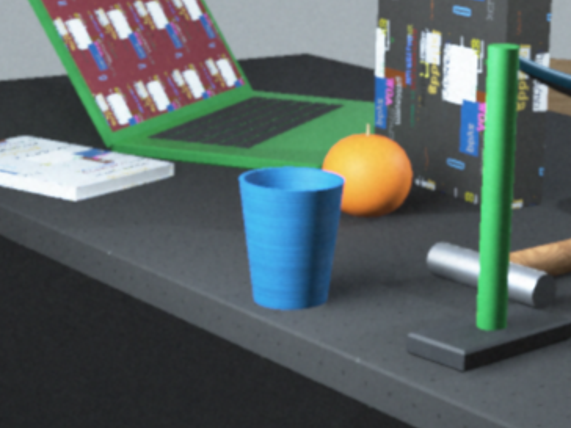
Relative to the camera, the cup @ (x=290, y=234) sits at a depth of 124cm.
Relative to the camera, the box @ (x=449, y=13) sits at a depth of 158cm.
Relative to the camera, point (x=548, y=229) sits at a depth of 149cm.
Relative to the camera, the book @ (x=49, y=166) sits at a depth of 164cm.
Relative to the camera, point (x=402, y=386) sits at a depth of 112cm.
